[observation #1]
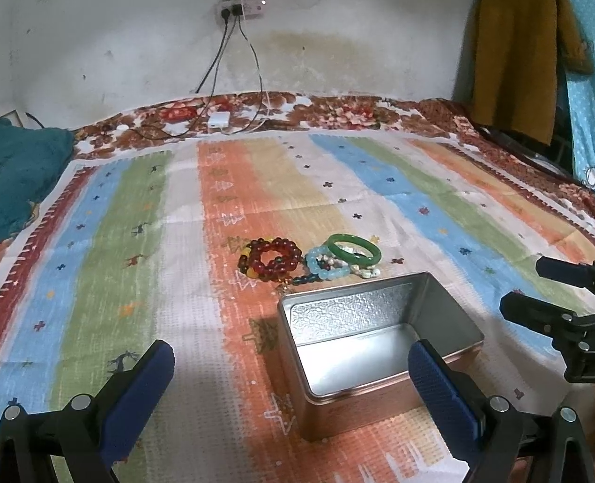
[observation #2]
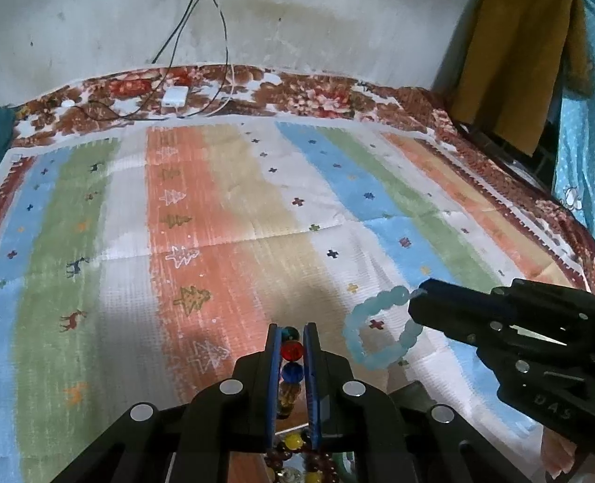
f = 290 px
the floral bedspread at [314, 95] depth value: 888 millimeters
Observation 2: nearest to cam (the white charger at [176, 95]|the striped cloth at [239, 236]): the striped cloth
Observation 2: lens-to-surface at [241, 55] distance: 857 millimeters
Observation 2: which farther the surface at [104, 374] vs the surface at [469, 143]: the surface at [469, 143]
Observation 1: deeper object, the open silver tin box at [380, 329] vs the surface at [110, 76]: the surface at [110, 76]
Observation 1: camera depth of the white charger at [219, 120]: 897 millimeters
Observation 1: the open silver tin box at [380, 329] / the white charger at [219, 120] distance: 878 millimeters
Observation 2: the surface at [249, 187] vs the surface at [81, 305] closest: the surface at [81, 305]
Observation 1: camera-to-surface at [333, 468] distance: 156 millimeters
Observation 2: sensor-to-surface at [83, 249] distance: 305 millimeters
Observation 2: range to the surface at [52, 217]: 331 millimeters
